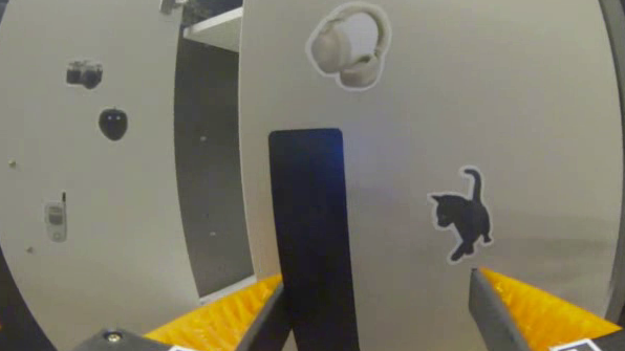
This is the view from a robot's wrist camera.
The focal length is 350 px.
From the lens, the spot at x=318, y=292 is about 152 millimetres away.
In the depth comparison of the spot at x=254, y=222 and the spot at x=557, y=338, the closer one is the spot at x=557, y=338.
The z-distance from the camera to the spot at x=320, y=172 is 149 millimetres.
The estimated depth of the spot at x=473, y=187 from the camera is 155 millimetres.
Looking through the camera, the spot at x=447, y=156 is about 154 millimetres away.
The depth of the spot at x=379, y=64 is 152 millimetres.
